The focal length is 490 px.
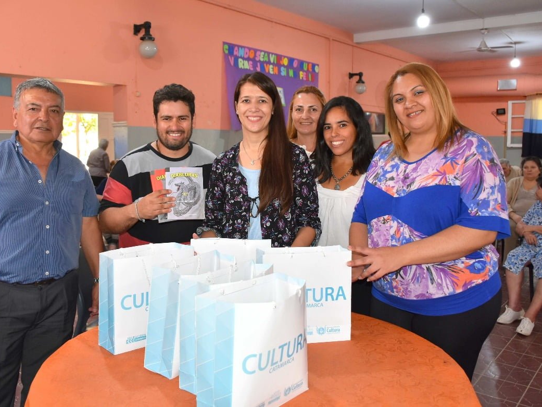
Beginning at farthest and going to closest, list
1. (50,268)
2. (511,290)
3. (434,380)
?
1. (511,290)
2. (50,268)
3. (434,380)

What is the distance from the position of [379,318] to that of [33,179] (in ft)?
4.94

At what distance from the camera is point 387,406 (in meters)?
1.21

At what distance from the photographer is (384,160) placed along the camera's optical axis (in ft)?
6.25

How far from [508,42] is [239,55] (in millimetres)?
6935

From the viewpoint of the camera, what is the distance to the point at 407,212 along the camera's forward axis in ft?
5.70

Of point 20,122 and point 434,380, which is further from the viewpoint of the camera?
point 20,122

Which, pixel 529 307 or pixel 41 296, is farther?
pixel 529 307

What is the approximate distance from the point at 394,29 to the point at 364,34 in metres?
0.63

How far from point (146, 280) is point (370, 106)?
10435 millimetres

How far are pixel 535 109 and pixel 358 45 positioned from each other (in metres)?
5.59

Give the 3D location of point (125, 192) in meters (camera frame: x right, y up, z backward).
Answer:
(-0.71, 0.05, -2.38)

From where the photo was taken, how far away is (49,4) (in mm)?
5440

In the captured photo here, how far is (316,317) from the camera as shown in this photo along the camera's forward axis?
1.57 meters

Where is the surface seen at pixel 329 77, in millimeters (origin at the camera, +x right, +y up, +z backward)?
(1158, 2478, -9804)

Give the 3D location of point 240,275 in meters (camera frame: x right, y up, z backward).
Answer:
(-0.09, -0.20, -1.40)

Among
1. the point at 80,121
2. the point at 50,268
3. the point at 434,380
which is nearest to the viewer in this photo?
the point at 434,380

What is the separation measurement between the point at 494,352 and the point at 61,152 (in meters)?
3.51

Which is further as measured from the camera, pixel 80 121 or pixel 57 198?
pixel 80 121

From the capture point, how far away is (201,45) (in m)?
7.16

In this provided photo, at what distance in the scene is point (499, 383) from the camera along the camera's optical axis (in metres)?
3.41

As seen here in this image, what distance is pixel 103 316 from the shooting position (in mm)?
1460

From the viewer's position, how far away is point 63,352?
1.48 meters
